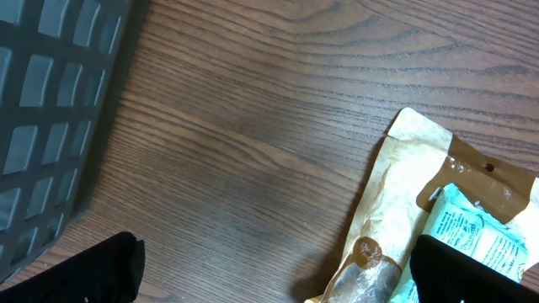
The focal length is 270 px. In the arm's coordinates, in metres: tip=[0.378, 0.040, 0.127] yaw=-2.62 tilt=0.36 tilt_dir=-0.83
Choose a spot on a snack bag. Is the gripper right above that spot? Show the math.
Snack bag: pixel (425, 160)
Going straight down, the gripper lands at: (283, 176)
Offset right in the image ≈ 0.106 m
Offset up in the image ≈ 0.018 m
Image right, in the arm's axes = (cos(yaw), sin(yaw)) = (cos(-2.62), sin(-2.62)) = (-0.867, -0.498)
Image up, in the arm's axes = (-sin(yaw), cos(yaw)) = (0.498, -0.867)
Move = offset right × image right + offset up × image up = 0.106 × (-0.867, -0.498) + 0.018 × (0.498, -0.867) = (-0.083, -0.068) m
New position = tip + move = (0.378, 0.040) + (-0.083, -0.068) = (0.295, -0.028) m
Length of the move = √((-0.083)² + (-0.068)²) = 0.107 m
Lined up (within 0.02 m)? 0.107 ≥ 0.02, so no
